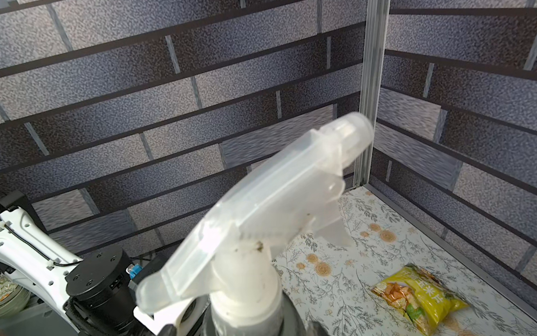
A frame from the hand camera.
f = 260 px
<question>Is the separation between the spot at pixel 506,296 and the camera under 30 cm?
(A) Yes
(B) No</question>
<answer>B</answer>
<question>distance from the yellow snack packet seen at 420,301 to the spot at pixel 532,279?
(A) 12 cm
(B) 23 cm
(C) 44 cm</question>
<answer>B</answer>
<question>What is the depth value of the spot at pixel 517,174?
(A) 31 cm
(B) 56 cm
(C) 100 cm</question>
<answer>B</answer>
